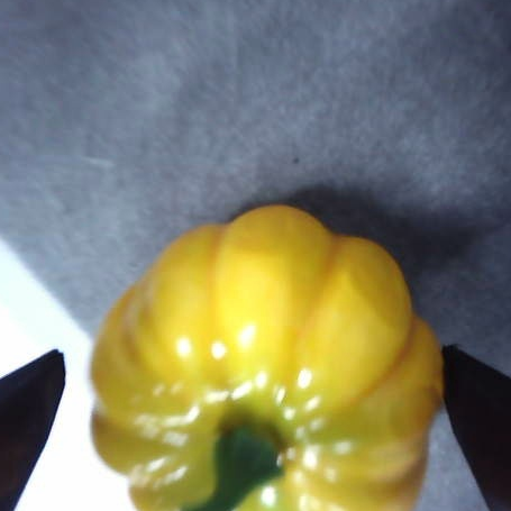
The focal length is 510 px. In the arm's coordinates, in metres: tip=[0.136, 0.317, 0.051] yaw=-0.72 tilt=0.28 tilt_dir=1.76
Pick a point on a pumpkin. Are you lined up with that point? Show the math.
Pumpkin: at (259, 347)
Where the gripper would land: (255, 365)
Gap right in the picture ≈ 0.006 m
Gap up in the picture ≈ 0.016 m
Picture right, in the arm's axes = (cos(yaw), sin(yaw)) = (cos(-0.72), sin(-0.72)) = (0.752, -0.659)
Picture up, in the arm's axes = (-sin(yaw), cos(yaw)) = (0.659, 0.752)
Move = gap right · picture right + gap up · picture up = 0.006 · (0.752, -0.659) + 0.016 · (0.659, 0.752) = (0.015, 0.008) m
New position = tip + move = (0.136, 0.317) + (0.015, 0.008) = (0.151, 0.325) m
Length of the move = √(0.015² + 0.008²) = 0.017 m
Lined up (within 0.02 m)? 0.017 < 0.02, so yes
